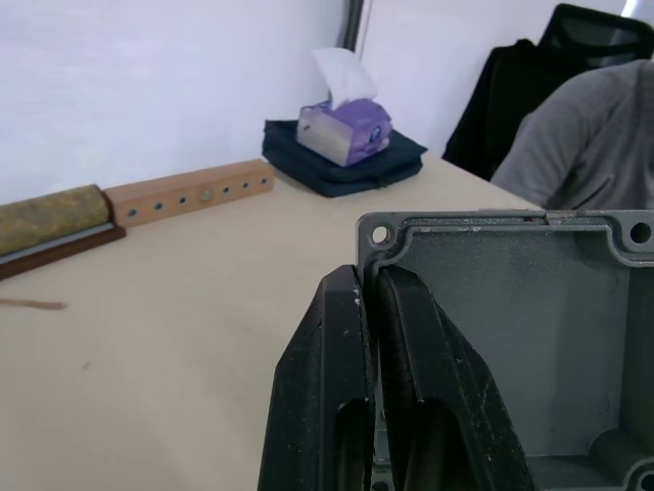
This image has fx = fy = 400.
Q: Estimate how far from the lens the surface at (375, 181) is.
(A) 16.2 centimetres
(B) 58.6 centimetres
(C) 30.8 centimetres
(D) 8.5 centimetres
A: (B) 58.6 centimetres
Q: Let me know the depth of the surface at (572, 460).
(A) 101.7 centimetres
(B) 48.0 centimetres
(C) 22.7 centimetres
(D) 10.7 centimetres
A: (D) 10.7 centimetres
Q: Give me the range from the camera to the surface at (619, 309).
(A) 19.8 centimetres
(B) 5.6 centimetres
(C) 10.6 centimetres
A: (C) 10.6 centimetres
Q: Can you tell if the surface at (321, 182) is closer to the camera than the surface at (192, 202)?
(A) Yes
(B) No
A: (B) No
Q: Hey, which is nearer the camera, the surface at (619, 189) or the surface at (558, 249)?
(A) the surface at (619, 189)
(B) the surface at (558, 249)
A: (B) the surface at (558, 249)
